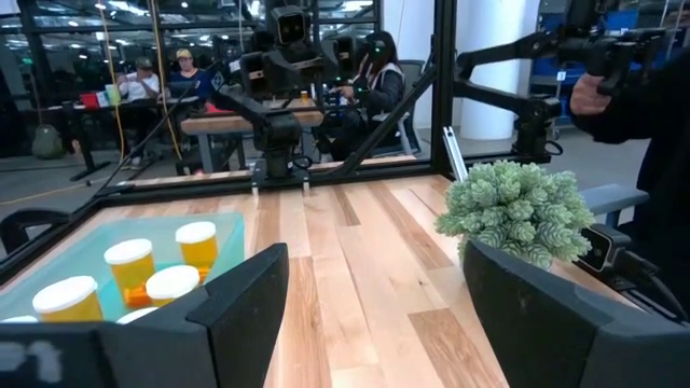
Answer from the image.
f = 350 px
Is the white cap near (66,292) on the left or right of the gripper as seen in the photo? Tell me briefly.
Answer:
The answer is left.
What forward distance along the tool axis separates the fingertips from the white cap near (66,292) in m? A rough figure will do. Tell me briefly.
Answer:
0.16 m forward.
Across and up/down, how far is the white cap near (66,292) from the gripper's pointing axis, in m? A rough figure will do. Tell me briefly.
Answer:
It's 0.26 m left and 0.13 m down.
